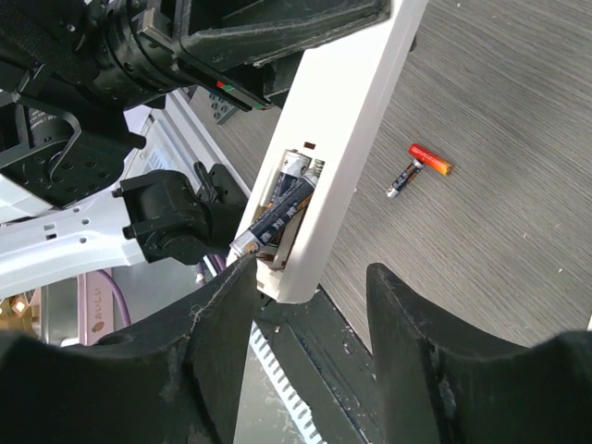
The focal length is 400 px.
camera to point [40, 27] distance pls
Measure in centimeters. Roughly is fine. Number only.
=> 20
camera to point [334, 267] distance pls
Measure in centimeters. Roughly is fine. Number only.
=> 41
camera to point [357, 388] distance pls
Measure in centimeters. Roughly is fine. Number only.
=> 38
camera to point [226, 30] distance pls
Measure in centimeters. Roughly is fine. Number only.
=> 16
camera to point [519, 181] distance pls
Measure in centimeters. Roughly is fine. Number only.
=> 30
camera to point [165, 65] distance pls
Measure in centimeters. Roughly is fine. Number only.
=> 22
